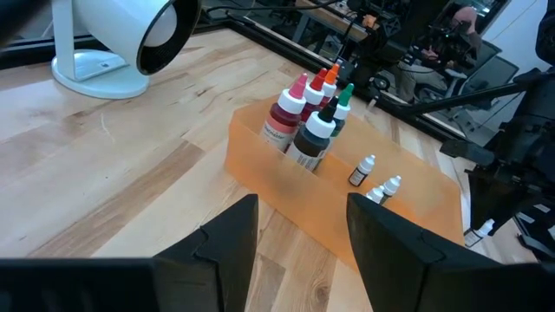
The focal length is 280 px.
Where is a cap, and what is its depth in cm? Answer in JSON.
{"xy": [392, 185], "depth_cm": 35.7}
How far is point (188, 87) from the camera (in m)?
0.438
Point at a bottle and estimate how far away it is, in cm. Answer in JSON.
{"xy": [284, 117], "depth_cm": 30.8}
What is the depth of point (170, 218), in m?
0.252
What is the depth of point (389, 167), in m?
0.423
